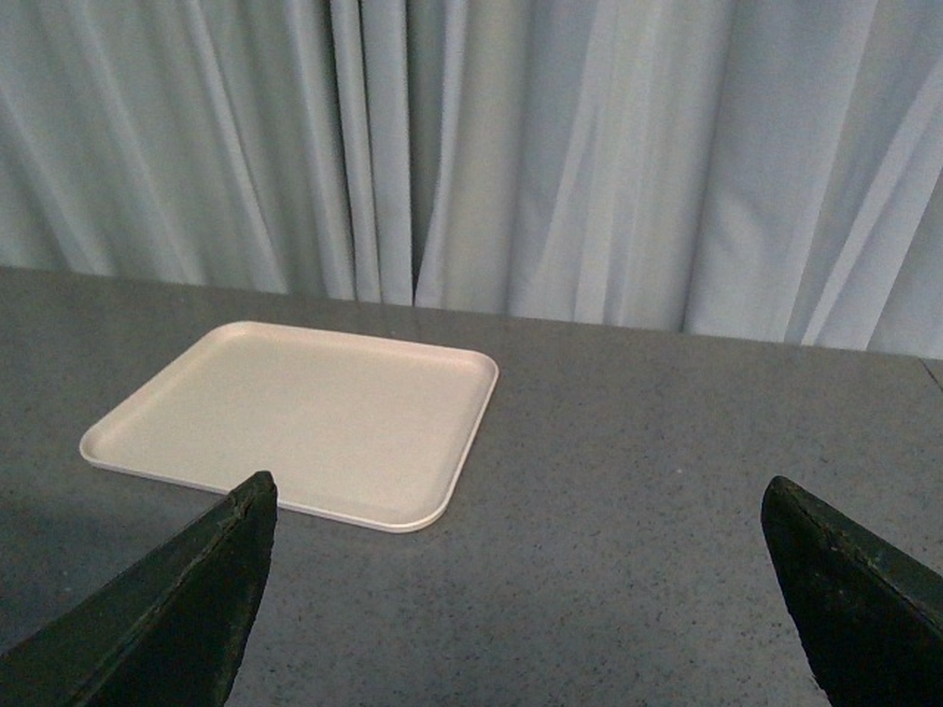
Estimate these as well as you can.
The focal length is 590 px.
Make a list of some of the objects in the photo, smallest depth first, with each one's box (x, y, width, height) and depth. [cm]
beige plastic tray: [80, 323, 418, 209]; 48.3 cm
white curtain: [0, 0, 943, 358]; 48.9 cm

